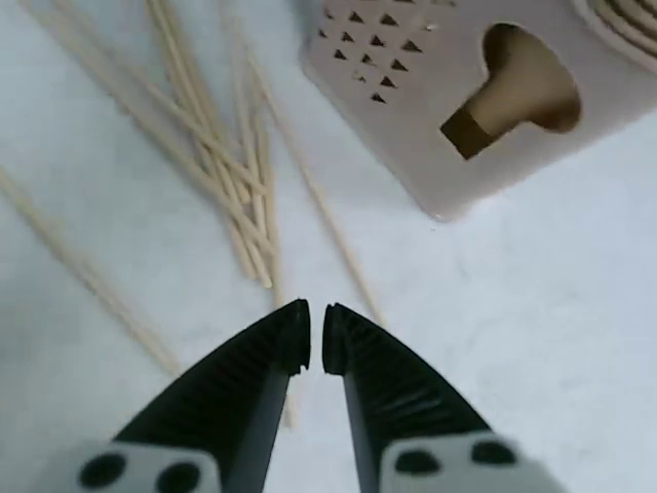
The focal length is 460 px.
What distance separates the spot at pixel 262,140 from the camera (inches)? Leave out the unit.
10.6
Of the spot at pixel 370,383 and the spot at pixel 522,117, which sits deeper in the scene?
spot at pixel 522,117
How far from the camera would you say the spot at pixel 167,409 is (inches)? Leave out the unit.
3.5
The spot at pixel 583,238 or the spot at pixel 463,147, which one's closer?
spot at pixel 463,147
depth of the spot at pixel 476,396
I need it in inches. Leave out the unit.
10.9
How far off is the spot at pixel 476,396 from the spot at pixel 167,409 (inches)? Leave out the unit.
9.0
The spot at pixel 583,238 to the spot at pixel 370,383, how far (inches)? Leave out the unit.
11.0
